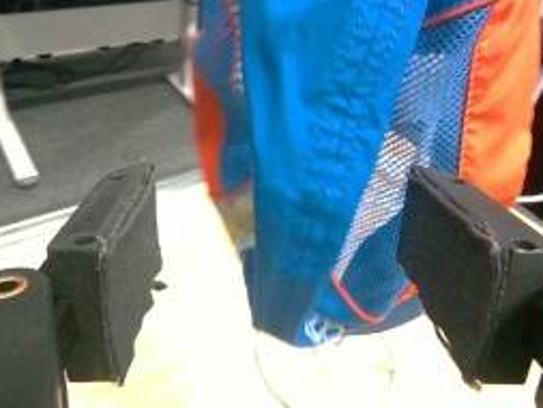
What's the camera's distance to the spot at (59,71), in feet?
6.4
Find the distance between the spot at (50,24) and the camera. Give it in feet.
4.9
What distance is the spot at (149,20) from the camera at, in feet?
5.6
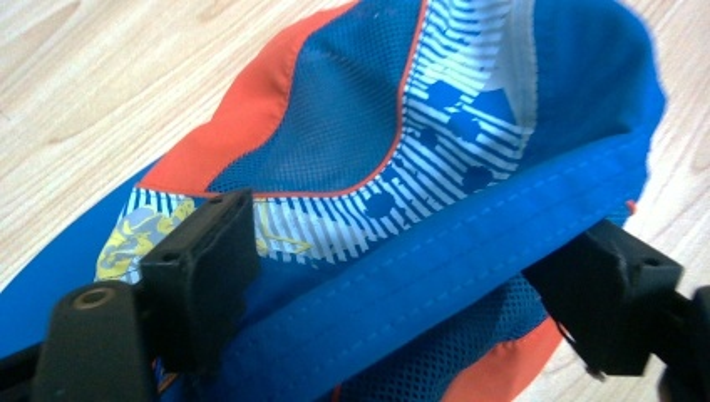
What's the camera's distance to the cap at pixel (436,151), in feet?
0.4
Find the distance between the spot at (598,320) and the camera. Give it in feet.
0.2
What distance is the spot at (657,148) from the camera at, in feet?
0.5
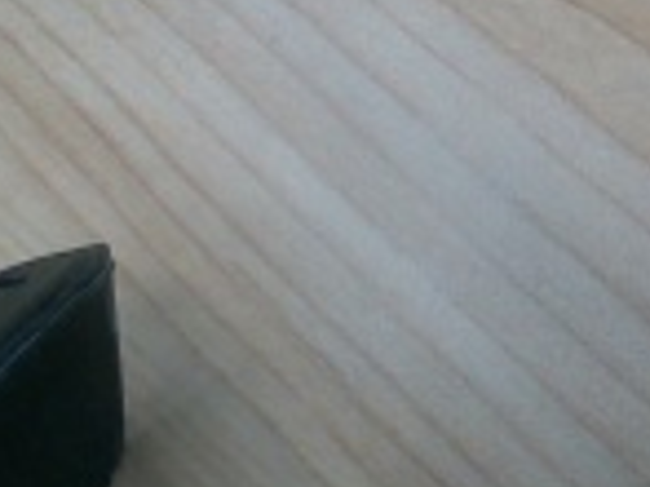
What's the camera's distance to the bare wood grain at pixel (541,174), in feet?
0.4
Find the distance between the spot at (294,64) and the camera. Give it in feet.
0.4
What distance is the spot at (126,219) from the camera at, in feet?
0.4
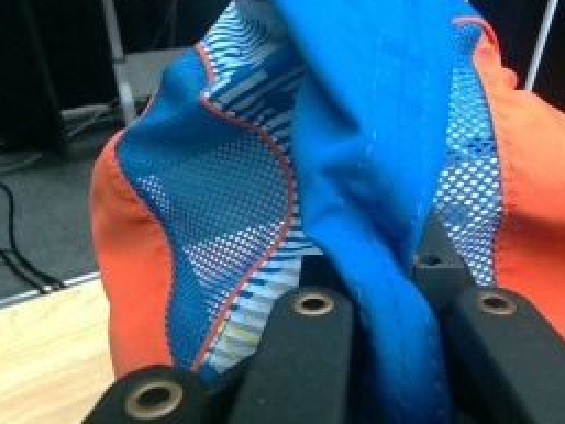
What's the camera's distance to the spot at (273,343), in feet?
0.2
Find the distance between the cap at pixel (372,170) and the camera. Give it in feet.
0.3
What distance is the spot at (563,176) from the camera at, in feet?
0.4
